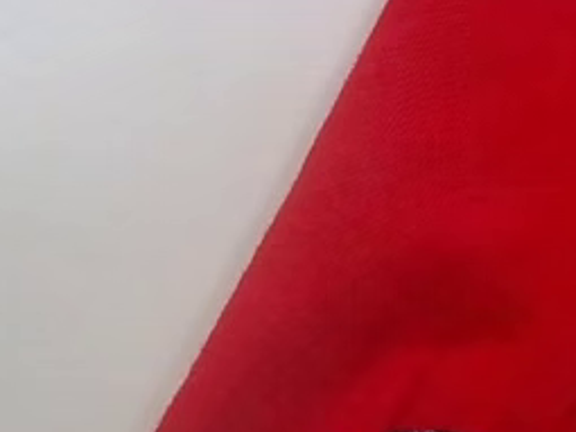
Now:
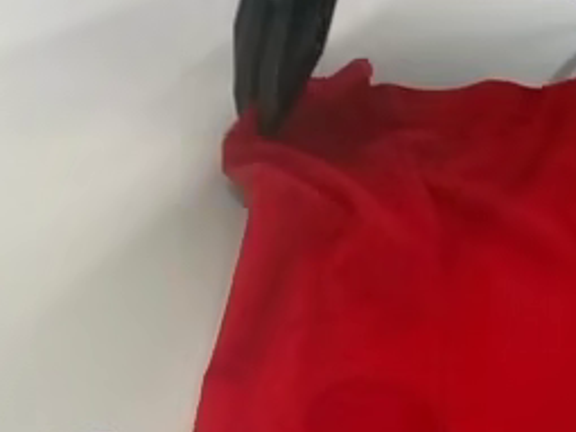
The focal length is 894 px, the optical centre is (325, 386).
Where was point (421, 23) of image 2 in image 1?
out of view
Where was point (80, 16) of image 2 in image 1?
out of view
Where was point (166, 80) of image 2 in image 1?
out of view
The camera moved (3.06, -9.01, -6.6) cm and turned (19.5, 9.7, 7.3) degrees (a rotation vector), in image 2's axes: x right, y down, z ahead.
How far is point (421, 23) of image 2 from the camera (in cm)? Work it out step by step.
Match in image 1: out of view, so can't triangulate
Depth ≈ 35.1 cm
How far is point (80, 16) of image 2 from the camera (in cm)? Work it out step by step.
Match in image 1: out of view, so can't triangulate
Depth ≈ 34.1 cm
